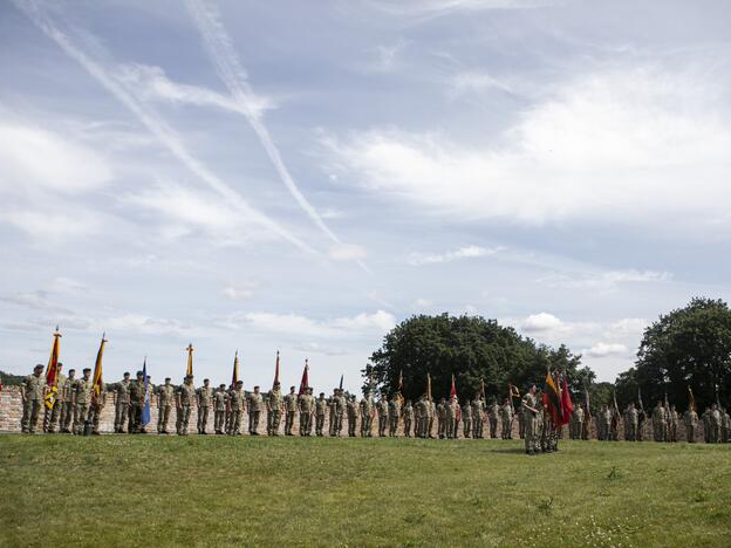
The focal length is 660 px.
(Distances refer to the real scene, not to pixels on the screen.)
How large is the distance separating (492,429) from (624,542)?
29.0 meters

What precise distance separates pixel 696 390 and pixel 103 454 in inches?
1974

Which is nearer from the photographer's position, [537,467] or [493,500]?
[493,500]

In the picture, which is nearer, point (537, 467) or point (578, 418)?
point (537, 467)

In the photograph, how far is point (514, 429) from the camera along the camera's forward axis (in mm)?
43684

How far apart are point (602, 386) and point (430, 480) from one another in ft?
223

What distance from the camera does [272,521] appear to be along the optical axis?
1312 centimetres

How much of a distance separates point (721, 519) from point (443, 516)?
487 centimetres

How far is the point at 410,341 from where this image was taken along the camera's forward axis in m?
62.7

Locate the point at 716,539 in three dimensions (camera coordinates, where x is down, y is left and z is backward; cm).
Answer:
(401, -530, -998)

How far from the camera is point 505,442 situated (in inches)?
1160

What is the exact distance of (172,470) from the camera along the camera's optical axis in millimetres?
16593

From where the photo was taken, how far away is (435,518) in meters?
12.9

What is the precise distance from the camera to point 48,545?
1169cm

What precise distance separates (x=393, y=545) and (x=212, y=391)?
57.5 feet

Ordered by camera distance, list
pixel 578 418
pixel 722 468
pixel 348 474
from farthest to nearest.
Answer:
pixel 578 418 > pixel 348 474 > pixel 722 468

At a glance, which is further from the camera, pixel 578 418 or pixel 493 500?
pixel 578 418

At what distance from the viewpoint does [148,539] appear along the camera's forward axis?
12.0m

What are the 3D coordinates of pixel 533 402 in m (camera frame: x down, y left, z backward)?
(4.32, -5.65, -22.22)

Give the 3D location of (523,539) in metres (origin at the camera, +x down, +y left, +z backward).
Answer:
(4.53, -2.69, -11.28)

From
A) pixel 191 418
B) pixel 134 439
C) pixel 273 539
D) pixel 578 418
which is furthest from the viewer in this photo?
pixel 578 418

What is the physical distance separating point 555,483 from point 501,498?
6.66 ft

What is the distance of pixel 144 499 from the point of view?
14210 millimetres
